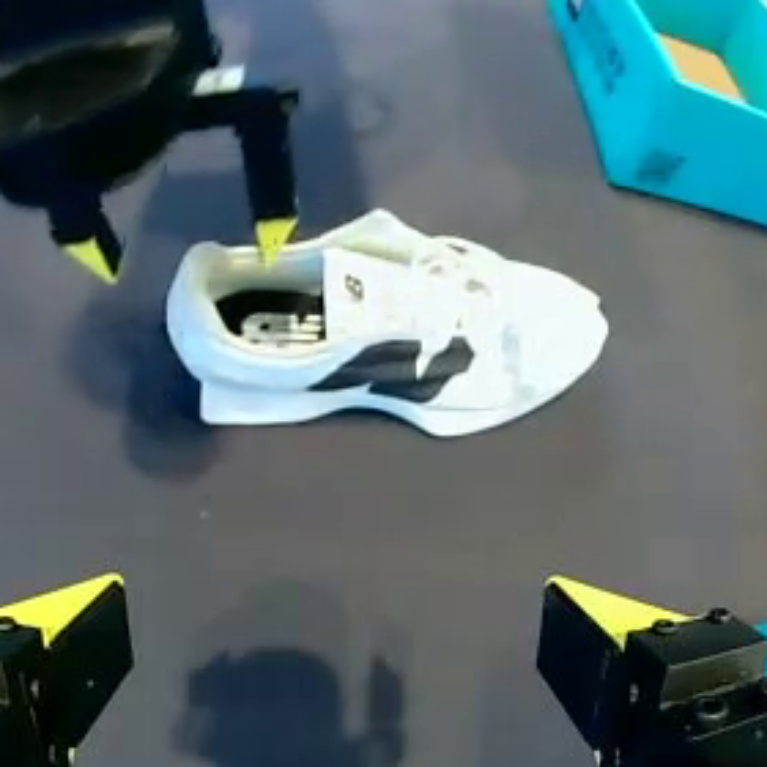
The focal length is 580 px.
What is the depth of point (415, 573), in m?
0.345
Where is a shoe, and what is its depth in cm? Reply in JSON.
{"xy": [409, 330], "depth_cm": 31.9}
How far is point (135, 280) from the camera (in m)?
0.416
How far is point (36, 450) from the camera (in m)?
0.359
